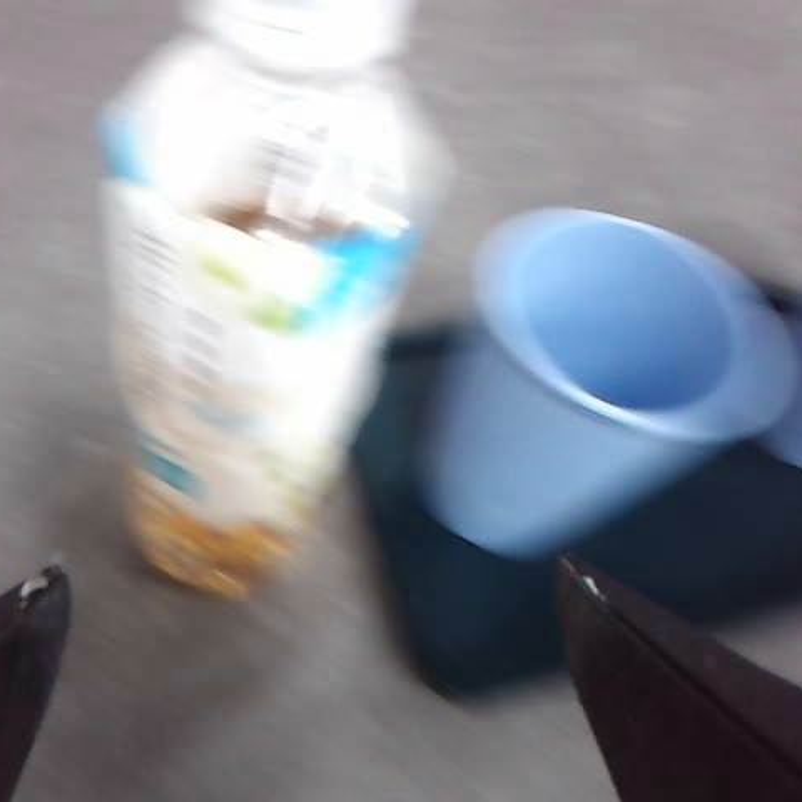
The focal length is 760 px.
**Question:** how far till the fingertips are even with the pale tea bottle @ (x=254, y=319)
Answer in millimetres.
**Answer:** 39 millimetres.

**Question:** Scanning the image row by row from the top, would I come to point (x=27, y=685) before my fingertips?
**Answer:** No.

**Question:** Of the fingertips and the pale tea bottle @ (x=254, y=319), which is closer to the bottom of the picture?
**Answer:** The fingertips.

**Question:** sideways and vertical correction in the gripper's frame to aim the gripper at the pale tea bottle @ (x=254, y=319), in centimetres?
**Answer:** Left: 1.3 centimetres / up: 3.4 centimetres.

